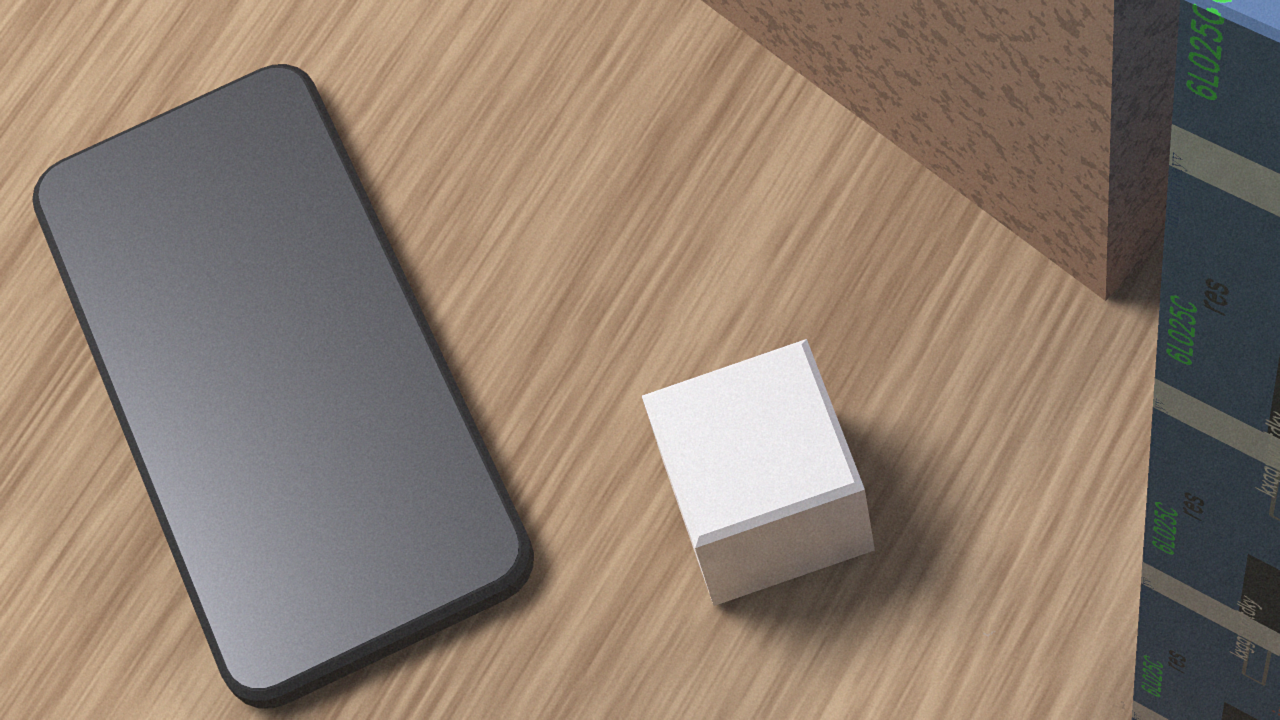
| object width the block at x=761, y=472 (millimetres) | 34 |
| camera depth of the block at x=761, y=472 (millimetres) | 531 |
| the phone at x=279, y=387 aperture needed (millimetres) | 68 |
